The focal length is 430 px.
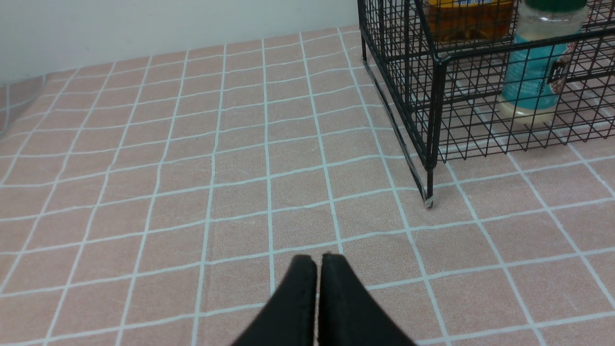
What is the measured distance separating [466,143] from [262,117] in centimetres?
19.5

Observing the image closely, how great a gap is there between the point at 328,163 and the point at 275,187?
5.1 centimetres

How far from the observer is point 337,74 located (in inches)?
18.92

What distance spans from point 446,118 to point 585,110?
11.7cm

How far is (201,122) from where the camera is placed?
44.0 cm

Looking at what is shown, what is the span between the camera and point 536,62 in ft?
1.009

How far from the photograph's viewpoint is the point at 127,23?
541 mm

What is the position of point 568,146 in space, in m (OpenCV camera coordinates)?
(0.207, -0.025, 0.348)

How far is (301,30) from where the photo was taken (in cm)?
57.1

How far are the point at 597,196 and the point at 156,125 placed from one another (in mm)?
391

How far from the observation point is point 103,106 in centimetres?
48.7

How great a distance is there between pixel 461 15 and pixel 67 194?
0.422m

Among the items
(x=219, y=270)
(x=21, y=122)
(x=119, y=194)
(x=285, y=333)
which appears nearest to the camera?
(x=285, y=333)

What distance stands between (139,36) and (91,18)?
5.7 centimetres

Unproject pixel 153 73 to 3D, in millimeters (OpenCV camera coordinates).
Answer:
(-190, -128, 532)

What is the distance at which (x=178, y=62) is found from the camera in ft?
1.799

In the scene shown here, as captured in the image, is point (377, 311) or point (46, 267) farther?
point (46, 267)

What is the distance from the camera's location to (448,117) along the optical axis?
1.296 feet

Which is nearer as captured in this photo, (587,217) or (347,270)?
(347,270)

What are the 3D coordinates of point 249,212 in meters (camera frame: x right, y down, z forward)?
(-0.046, 0.027, 0.336)

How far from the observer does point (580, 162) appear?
0.333 metres

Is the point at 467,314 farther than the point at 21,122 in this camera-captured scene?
No

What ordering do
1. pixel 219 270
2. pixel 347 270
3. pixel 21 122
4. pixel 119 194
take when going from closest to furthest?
pixel 347 270 → pixel 219 270 → pixel 119 194 → pixel 21 122
